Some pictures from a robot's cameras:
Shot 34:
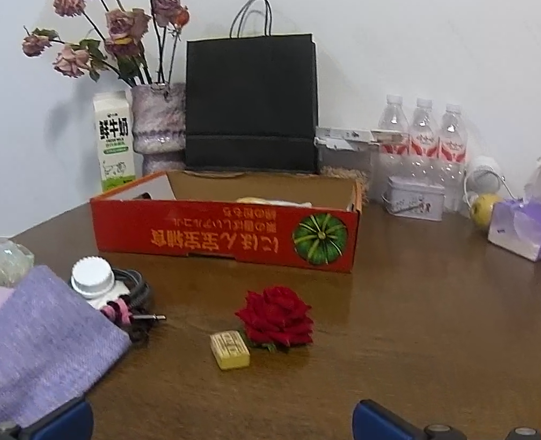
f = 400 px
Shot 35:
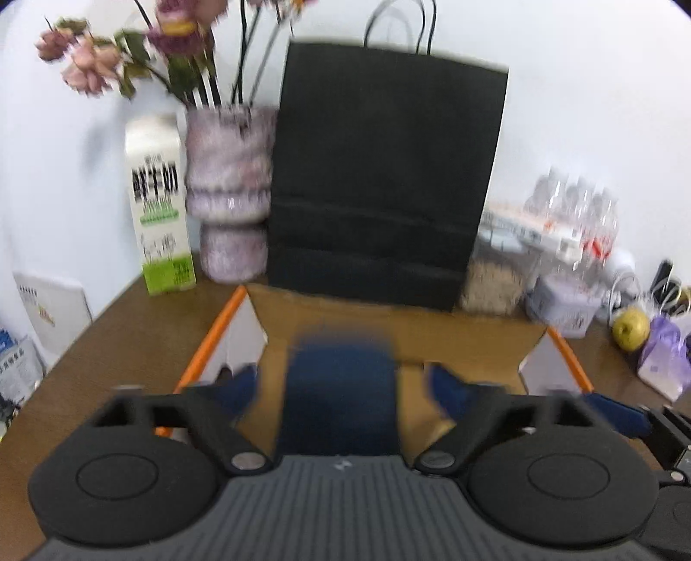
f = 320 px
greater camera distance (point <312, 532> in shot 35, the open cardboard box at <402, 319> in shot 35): The open cardboard box at <402, 319> in shot 35
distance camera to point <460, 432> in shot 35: 0.070m
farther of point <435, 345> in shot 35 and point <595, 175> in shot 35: Point <595, 175> in shot 35
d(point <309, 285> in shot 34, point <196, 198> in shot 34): 0.348m
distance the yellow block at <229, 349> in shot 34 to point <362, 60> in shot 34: 0.709m
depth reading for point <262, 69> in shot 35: 0.374m
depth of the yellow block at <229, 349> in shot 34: 0.267m
